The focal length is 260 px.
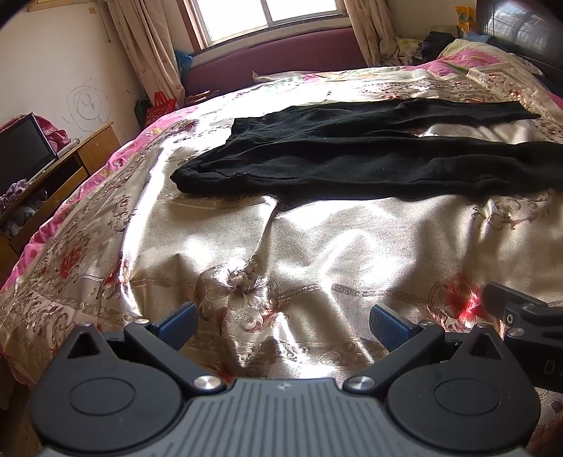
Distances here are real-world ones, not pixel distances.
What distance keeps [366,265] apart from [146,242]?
289mm

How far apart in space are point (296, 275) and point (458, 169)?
0.259 m

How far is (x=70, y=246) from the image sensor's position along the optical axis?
44.8 centimetres

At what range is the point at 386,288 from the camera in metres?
0.181

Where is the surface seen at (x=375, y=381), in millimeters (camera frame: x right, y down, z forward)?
(24, 37, 60)

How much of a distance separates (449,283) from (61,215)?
939 mm

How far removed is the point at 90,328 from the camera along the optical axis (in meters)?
0.072

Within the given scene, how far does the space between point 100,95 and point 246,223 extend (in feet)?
8.014

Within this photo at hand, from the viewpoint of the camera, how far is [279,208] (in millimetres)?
309

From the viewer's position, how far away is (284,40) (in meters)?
1.698

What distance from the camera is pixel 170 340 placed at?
106mm

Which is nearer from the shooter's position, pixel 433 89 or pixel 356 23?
pixel 433 89

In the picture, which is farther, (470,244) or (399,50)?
(399,50)

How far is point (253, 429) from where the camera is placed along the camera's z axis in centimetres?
4.5

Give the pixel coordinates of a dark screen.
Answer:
[21,150]

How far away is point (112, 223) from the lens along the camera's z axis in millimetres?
429

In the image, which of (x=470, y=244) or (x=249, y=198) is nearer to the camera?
(x=470, y=244)

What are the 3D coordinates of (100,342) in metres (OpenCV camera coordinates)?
(-0.061, 0.033, 0.066)
